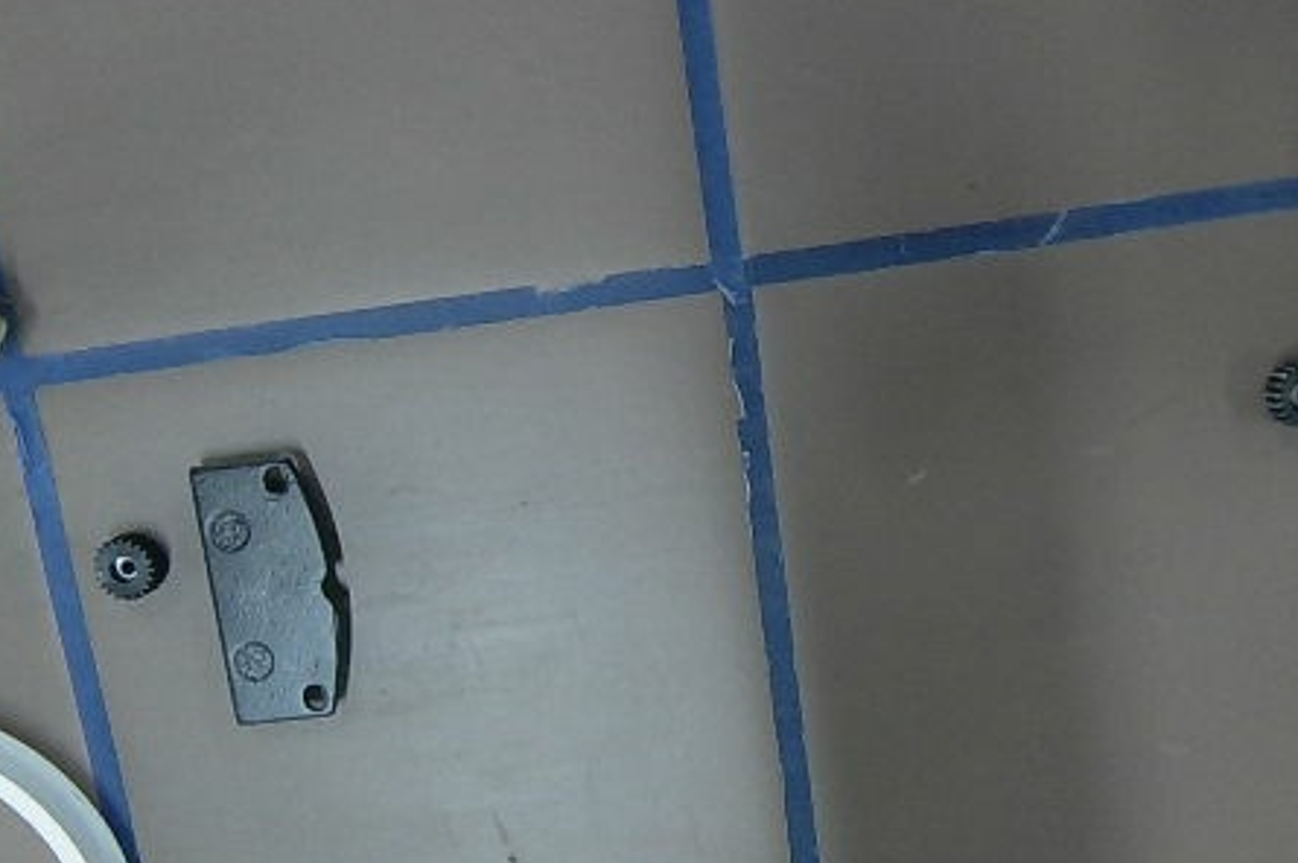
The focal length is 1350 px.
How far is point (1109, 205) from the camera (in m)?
0.43
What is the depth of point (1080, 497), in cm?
45.0
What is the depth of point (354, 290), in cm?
44.0
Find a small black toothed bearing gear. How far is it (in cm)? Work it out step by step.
Pixel: (129, 564)
Edges: (94, 565), (167, 565)
Span in pixels = 167 - 94 = 73 px
True span: about 2.3 cm
Distance = focal length * true span / span in pixels = 1350 * 2.3 / 73 = 42.5 cm
